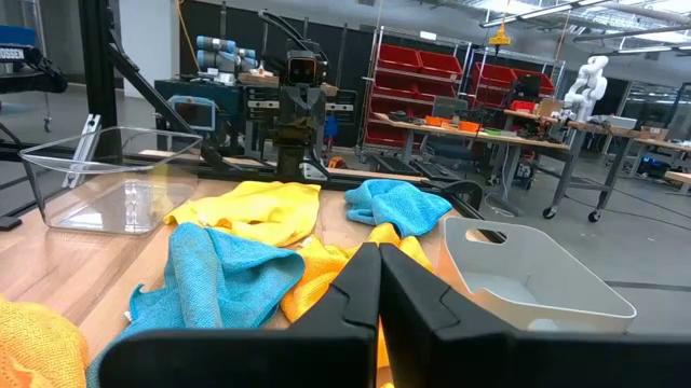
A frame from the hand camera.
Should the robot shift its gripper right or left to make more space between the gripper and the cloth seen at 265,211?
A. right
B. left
A
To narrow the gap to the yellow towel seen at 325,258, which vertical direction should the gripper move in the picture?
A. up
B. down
B
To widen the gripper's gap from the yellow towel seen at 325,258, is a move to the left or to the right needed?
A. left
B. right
B
